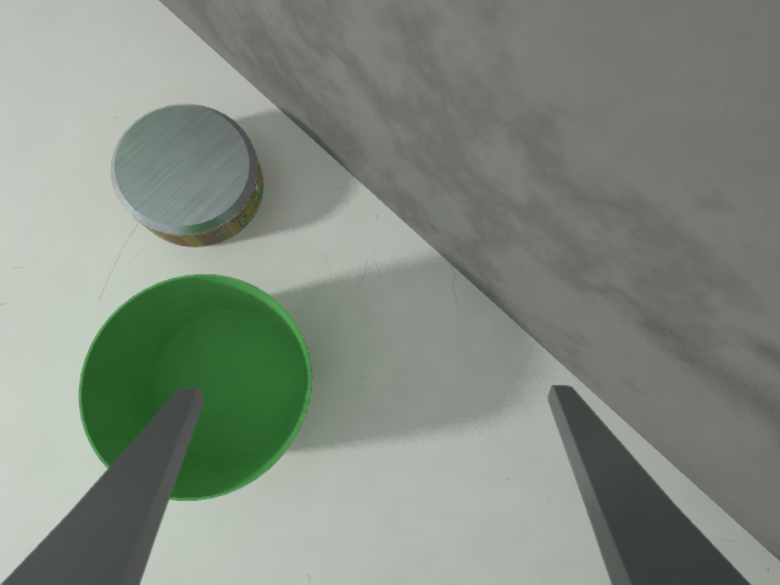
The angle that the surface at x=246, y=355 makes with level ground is 0°.
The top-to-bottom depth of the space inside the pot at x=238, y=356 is 2.7 inches.
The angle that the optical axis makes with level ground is 77°.
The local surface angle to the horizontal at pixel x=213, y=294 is 84°.
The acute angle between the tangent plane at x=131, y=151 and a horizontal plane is 0°.
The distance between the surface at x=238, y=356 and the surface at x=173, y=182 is 4.4 inches.
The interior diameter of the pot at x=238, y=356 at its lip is 4.1 inches.
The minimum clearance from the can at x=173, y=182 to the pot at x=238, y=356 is 1.5 inches.
